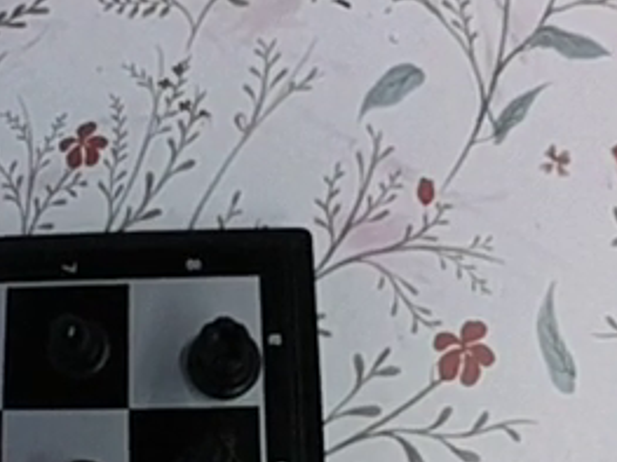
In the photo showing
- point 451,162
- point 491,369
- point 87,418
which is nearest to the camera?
point 87,418

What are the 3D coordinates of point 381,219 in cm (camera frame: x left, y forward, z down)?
(-2.1, 22.7, -0.3)

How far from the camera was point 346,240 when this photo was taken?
0.22 meters

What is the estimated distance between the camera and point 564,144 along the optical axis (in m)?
0.24

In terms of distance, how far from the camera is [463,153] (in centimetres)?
23.8

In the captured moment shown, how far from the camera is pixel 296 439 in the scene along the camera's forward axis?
18.7 centimetres

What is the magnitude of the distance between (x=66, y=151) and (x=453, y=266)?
116mm

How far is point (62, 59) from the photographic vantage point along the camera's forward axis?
236 mm

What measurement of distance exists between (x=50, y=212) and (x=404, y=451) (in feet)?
0.39

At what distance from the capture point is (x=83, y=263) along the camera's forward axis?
0.20 meters

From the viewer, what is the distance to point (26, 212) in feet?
0.71

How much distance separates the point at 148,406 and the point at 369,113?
110 millimetres

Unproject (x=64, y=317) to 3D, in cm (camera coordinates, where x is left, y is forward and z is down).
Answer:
(5.5, 17.5, 1.9)

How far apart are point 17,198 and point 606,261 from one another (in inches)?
6.86

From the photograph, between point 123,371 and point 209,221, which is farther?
point 209,221

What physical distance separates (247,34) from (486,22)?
0.08 m

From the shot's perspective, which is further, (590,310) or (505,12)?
(505,12)

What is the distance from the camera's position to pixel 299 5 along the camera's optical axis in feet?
0.82

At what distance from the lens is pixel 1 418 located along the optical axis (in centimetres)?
18.0

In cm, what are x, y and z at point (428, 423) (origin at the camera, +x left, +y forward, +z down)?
(-3.2, 20.8, 5.1)

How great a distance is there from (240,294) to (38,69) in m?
0.10

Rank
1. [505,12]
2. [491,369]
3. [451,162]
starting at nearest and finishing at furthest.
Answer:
[491,369] → [451,162] → [505,12]

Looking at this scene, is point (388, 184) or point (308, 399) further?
point (388, 184)
